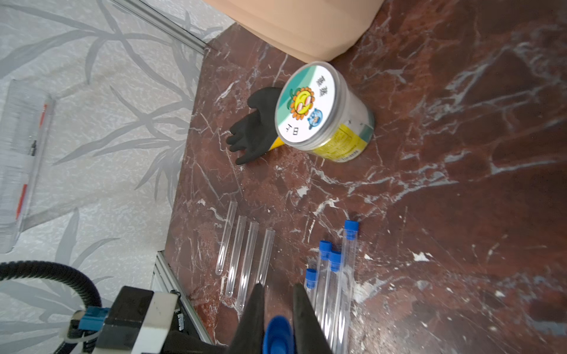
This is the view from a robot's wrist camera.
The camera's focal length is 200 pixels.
The estimate for the length of the can is 4.5 inches.
From the lens, the can is about 7.3 inches away.
